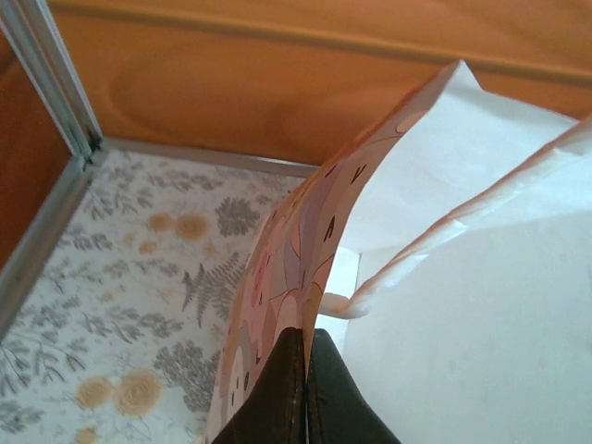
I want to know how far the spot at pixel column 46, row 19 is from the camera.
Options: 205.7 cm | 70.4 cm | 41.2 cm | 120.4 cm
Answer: 41.2 cm
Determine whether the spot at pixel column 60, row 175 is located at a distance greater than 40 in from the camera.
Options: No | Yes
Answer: No
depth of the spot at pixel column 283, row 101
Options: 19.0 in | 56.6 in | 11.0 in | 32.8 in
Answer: 19.0 in
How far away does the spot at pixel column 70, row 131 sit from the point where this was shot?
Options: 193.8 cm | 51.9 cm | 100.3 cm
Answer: 51.9 cm
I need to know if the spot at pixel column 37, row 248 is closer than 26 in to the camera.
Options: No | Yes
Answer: Yes
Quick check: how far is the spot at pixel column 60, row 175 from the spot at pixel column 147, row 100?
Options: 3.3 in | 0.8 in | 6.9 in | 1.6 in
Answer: 6.9 in
